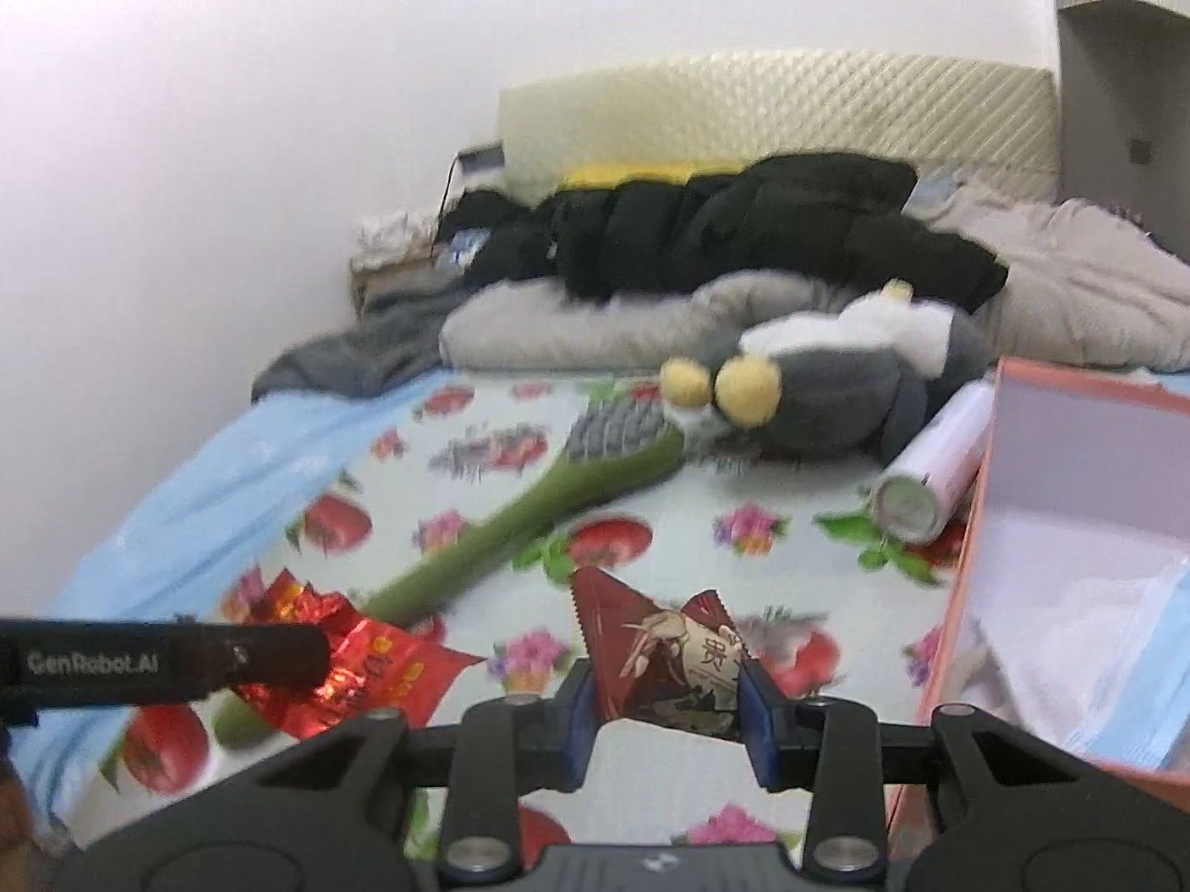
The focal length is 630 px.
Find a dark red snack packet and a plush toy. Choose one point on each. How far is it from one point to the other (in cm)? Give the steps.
Dark red snack packet: pixel (665, 665), depth ≈ 14.5 cm
Plush toy: pixel (858, 380), depth ≈ 46.4 cm
Offset in the image plane ≈ 21.0 cm
Depth offset = 46.4 - 14.5 = 31.9 cm
Distance = √(offset in the image plane² + depth offset²) = √(21.0² + 31.9²) = 38.2 cm
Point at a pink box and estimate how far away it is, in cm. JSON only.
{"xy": [1107, 474], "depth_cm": 38.8}
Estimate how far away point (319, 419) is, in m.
0.762
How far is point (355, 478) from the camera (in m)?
0.557
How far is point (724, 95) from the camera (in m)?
1.618
